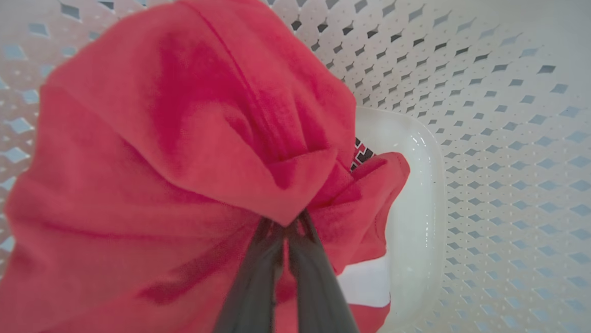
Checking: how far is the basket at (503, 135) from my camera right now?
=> Approximately 14.3 centimeters.
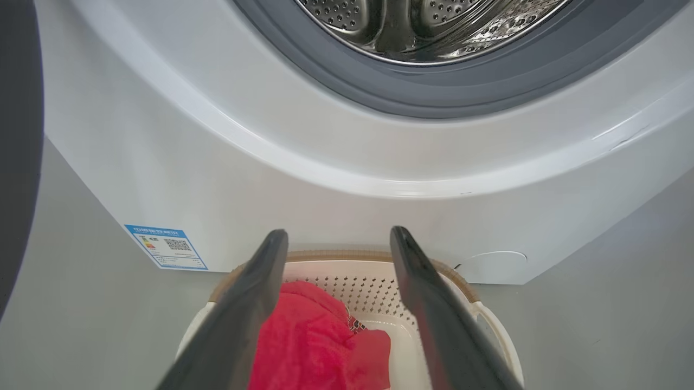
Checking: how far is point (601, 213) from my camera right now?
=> Approximately 30.3 centimeters.
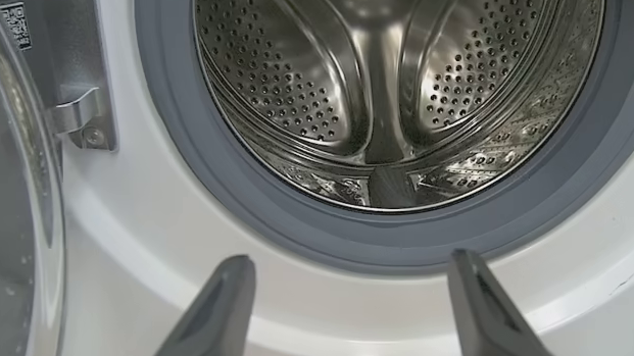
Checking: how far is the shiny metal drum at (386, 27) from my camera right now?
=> Approximately 62.7 centimeters.
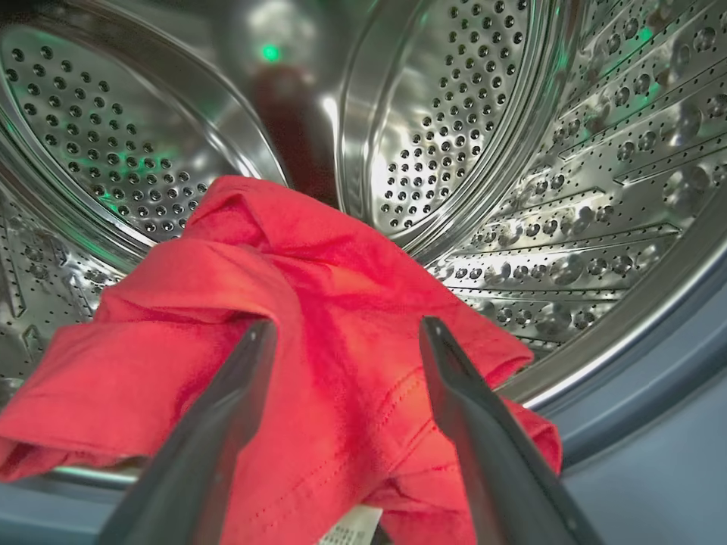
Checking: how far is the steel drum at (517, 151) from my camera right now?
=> Approximately 38.1 centimeters.
